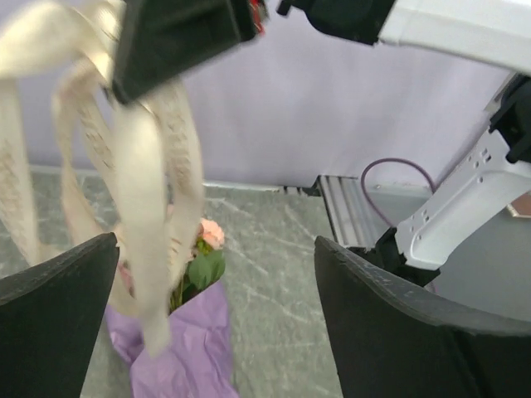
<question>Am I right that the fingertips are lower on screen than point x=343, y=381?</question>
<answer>no</answer>
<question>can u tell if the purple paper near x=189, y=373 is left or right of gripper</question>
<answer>left</answer>
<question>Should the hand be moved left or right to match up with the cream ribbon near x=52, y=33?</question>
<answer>left</answer>
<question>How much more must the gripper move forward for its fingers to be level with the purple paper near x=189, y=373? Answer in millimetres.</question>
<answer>around 25 millimetres</answer>
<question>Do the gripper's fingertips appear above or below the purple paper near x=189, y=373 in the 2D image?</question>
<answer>above</answer>
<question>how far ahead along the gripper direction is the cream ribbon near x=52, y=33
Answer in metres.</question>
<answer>around 0.069 metres</answer>
